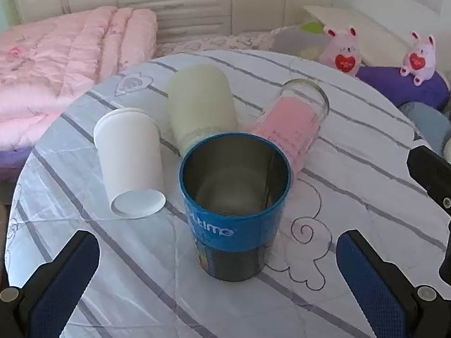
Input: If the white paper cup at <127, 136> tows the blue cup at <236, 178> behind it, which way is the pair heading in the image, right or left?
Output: Left
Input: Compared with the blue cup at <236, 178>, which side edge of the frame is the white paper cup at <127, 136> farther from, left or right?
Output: Right
